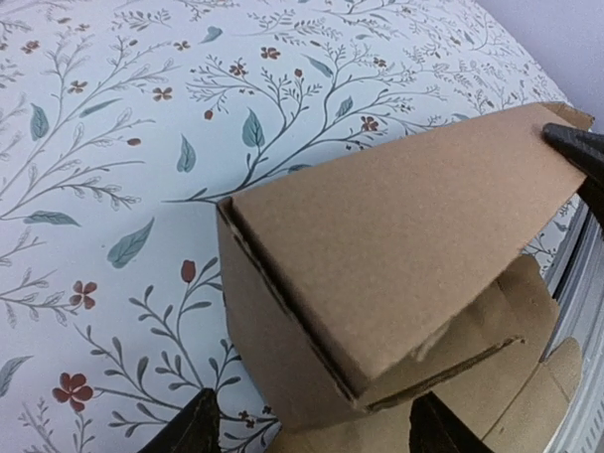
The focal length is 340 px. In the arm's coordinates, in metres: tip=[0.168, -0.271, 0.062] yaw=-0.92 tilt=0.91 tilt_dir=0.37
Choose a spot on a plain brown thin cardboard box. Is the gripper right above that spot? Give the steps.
Plain brown thin cardboard box: at (354, 255)
Going straight down, the gripper lands at: (279, 399)
Gap right in the image: about -0.009 m, after correcting for the viewing angle (in raw pixels, the point is right of the landing spot)
Gap up in the image: about 0.032 m
Image right, in the arm's axes = (cos(yaw), sin(yaw)) = (cos(-0.92), sin(-0.92)) = (0.606, -0.796)
Image up, in the arm's axes = (-sin(yaw), cos(yaw)) = (0.796, 0.606)
Move = gap right * image right + gap up * image up = -0.009 * (0.606, -0.796) + 0.032 * (0.796, 0.606) = (0.020, 0.027) m
New position = tip + move = (0.168, -0.271) + (0.020, 0.027) = (0.188, -0.244) m
Length of the move = sqrt(0.020^2 + 0.027^2) = 0.034 m
Lined up (within 0.02 m)? 0.034 >= 0.02, so no
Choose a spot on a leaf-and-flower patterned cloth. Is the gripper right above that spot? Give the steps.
Leaf-and-flower patterned cloth: at (149, 109)
Going straight down, the gripper lands at: (279, 399)
Gap right in the image: about -0.088 m
Gap up in the image: about 0.156 m
Image right, in the arm's axes = (cos(yaw), sin(yaw)) = (cos(-0.92), sin(-0.92)) = (0.606, -0.796)
Image up, in the arm's axes = (-sin(yaw), cos(yaw)) = (0.796, 0.606)
Move = gap right * image right + gap up * image up = -0.088 * (0.606, -0.796) + 0.156 * (0.796, 0.606) = (0.071, 0.165) m
New position = tip + move = (0.168, -0.271) + (0.071, 0.165) = (0.239, -0.106) m
Length of the move = sqrt(0.071^2 + 0.165^2) = 0.180 m
Lined up (within 0.02 m)? 0.180 >= 0.02, so no
